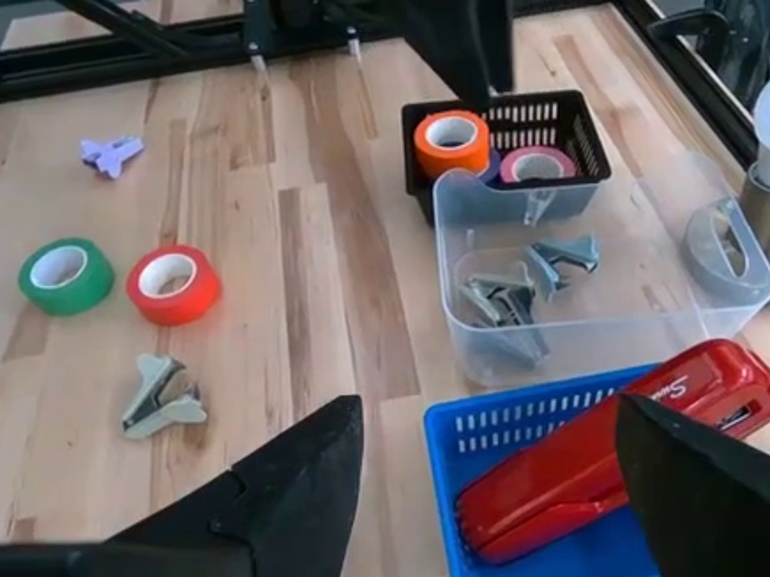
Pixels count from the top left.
Where should a robot be, left or right of the red stapler seen at (x=551, y=487), to push it away from the side edge of the picture it's nearest? -> right
If the goal is to get the pink tape seen at (x=535, y=161) farther from the photo's vertical midline, should I tap its left or right side? -> left
Suppose the silver stapler remover seen at (x=168, y=397) is centered in the frame; which way should the camera turn to center the red stapler seen at (x=551, y=487) instead, right or left? -> right
